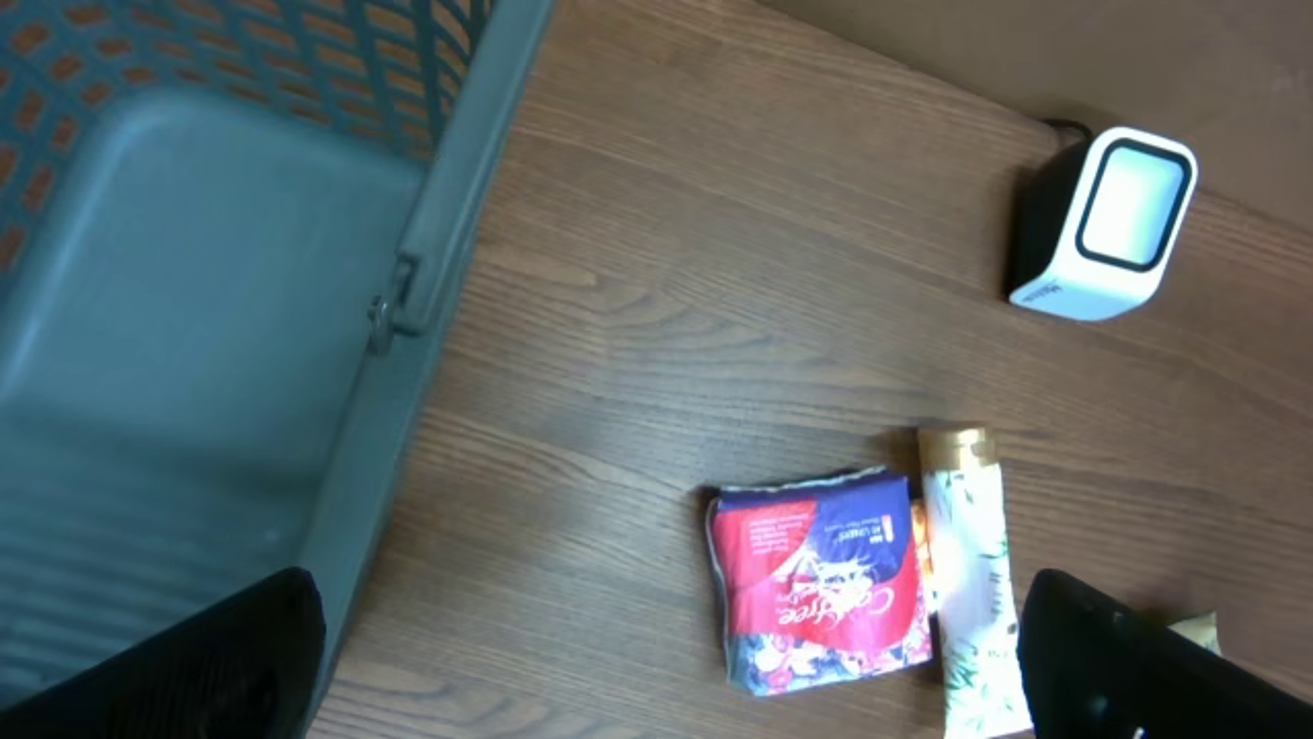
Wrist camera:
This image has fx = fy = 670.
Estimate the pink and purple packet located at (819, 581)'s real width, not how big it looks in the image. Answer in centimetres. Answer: 12.7 cm
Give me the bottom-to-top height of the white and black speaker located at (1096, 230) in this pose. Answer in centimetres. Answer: 9.1 cm
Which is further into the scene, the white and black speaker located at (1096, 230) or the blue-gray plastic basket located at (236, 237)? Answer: the white and black speaker
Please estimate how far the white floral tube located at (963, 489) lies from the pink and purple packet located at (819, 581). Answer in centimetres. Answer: 11.4 cm
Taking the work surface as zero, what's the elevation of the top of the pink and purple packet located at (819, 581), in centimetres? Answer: 6.0 cm
